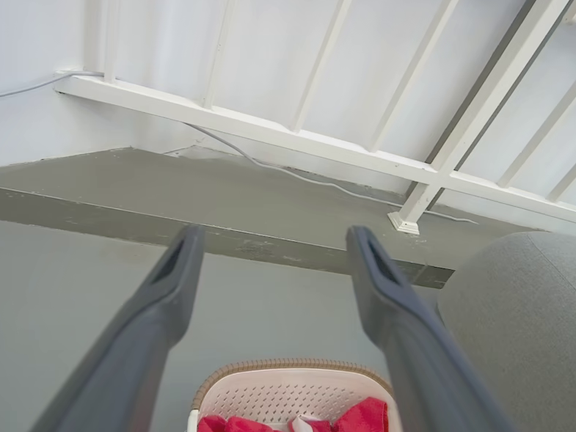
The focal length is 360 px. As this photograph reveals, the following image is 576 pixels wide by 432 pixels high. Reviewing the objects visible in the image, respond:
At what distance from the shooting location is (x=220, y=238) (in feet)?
2.424

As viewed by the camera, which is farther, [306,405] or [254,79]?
[254,79]

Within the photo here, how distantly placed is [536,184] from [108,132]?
3.794 feet

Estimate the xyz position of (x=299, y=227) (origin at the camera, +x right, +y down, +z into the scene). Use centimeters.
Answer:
(2.6, 2.6, 83.4)

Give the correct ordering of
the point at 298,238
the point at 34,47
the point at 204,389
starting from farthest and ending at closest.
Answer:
the point at 298,238, the point at 34,47, the point at 204,389

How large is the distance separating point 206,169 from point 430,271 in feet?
2.007

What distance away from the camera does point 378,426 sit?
0.484 m

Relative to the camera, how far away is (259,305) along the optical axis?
2.291ft

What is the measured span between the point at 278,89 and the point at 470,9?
502 millimetres

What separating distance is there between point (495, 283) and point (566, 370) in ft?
0.538

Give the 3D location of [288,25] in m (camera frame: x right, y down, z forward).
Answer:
(0.001, -0.457, 0.858)

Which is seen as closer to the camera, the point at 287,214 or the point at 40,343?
the point at 40,343

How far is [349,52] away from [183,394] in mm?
803

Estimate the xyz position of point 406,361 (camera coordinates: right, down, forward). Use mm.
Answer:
(22, 28, 69)

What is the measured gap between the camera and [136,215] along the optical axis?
0.679 metres

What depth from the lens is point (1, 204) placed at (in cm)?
61.7

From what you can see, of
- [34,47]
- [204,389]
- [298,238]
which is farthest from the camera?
[298,238]

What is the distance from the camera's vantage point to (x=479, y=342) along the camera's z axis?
608mm

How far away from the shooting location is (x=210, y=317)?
0.638 metres

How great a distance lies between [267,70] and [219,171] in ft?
0.937

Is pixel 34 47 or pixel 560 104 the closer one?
pixel 34 47

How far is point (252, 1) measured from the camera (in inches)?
31.98

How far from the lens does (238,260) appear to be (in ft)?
2.540
